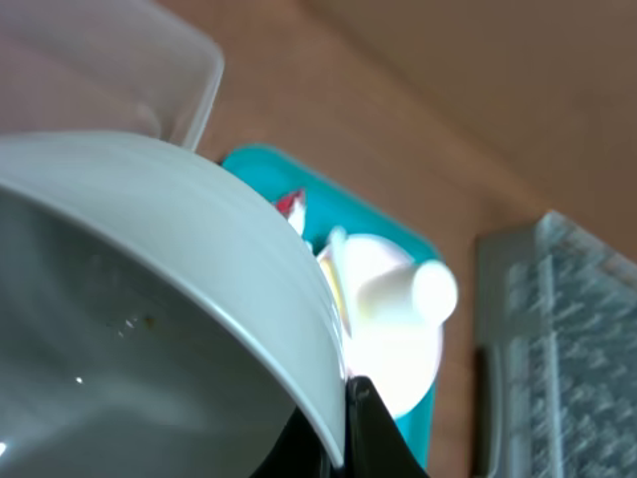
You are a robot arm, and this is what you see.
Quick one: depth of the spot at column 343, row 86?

approximately 56.1cm

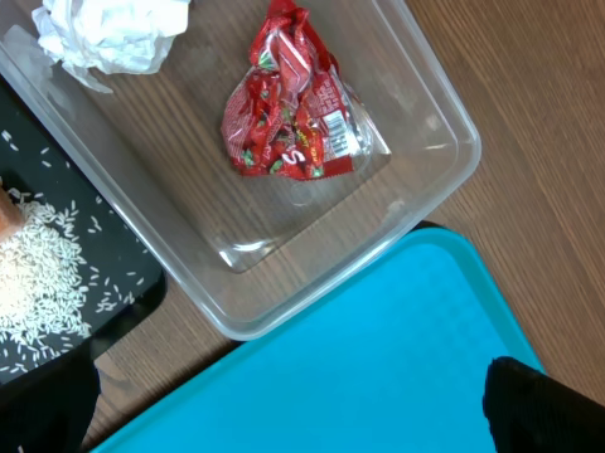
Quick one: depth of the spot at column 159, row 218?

approximately 24.8cm

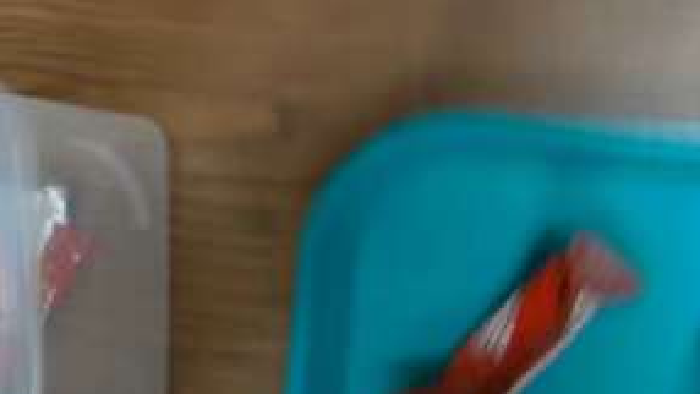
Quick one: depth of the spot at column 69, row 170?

approximately 26.9cm

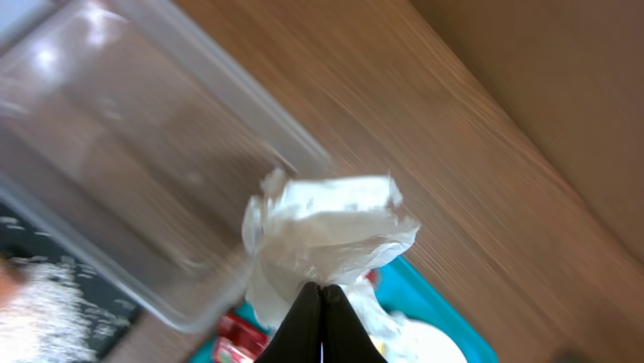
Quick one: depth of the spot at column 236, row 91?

approximately 36.6cm

